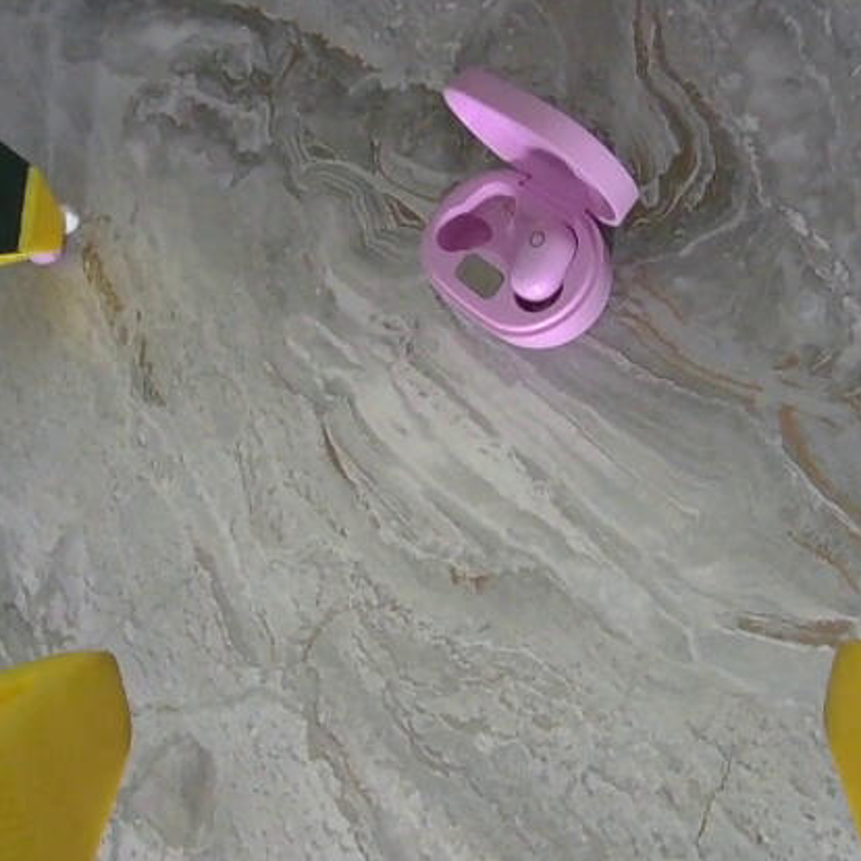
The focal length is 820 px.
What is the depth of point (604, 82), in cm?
24.4
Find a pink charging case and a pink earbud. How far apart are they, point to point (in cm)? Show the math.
Pink charging case: at (496, 107), depth: about 18.9 cm
Pink earbud: at (545, 244), depth: about 20.6 cm
Gap across the image: about 3.2 cm
Depth gap = 20.6 - 18.9 = 1.7 cm
Total distance = sqrt(gap across the image^2 + depth gap^2) = sqrt(3.2^2 + 1.7^2) = 3.6 cm
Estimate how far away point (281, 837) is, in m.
0.216
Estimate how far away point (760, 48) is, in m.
0.223
